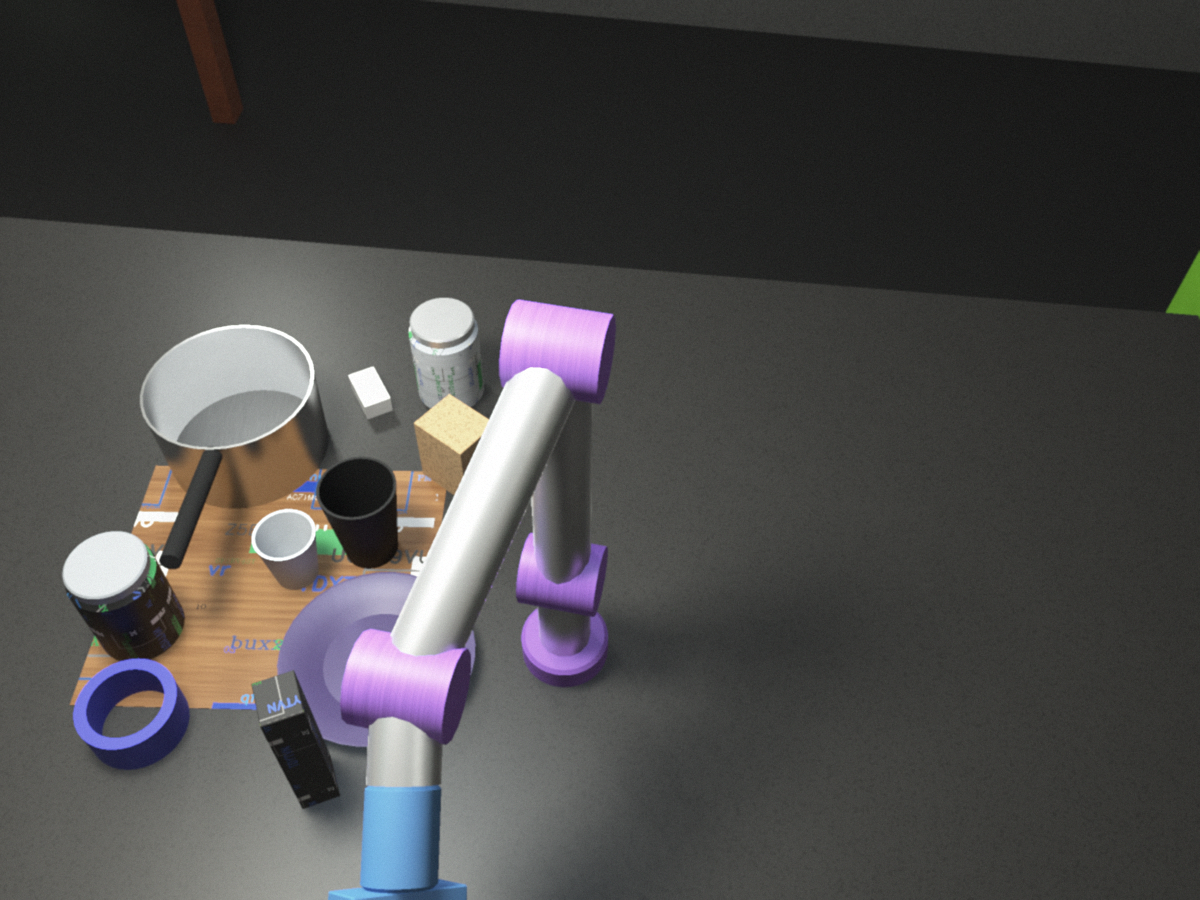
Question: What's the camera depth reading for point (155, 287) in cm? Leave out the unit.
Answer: 157

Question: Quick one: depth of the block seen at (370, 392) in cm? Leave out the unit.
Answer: 141

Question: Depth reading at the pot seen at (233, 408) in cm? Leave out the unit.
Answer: 142

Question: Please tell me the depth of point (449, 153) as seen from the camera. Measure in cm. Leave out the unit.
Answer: 304

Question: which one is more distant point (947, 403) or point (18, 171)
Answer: point (18, 171)

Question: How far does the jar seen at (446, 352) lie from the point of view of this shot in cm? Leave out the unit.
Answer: 133

